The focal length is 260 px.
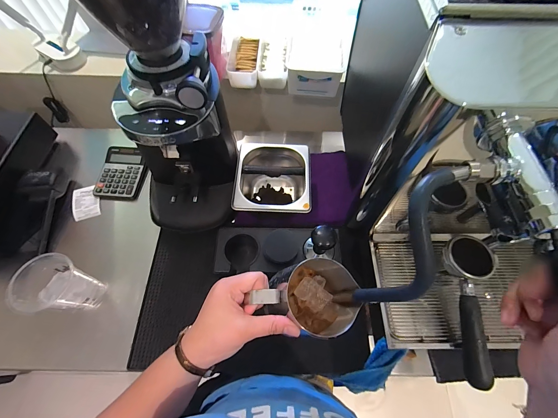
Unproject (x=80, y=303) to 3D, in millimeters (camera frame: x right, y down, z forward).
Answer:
(-361, 172, 474)

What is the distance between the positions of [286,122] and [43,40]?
2.310 ft

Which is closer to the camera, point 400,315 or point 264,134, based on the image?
point 400,315

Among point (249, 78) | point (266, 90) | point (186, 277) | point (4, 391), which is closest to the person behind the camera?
point (186, 277)

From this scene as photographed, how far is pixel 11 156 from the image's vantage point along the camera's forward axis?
0.605 metres

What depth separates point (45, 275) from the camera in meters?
0.463

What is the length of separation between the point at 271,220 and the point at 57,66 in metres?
0.725

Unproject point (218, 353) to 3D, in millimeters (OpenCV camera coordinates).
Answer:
(-61, 144, 260)

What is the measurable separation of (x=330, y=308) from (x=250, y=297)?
0.114 metres

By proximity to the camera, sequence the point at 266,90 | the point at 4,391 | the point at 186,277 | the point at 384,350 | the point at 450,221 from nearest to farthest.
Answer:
the point at 384,350 < the point at 450,221 < the point at 186,277 < the point at 266,90 < the point at 4,391

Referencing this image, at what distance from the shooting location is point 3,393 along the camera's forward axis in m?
1.118

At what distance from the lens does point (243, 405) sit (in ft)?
0.928

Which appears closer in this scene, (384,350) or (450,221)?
(384,350)

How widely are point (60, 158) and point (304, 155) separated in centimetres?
69.3

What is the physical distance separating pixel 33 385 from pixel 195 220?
1.255 m

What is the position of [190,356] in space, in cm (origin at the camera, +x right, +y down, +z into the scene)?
(-8.9, 14.9, 26.3)

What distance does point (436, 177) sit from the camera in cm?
21.2

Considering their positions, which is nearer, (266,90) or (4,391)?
(266,90)

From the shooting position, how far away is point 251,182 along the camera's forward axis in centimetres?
65.3

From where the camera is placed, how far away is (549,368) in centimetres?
18.7

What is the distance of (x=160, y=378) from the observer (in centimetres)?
26.9

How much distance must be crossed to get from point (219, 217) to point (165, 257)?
14.3 centimetres

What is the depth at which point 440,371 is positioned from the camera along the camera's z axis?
47.6 centimetres
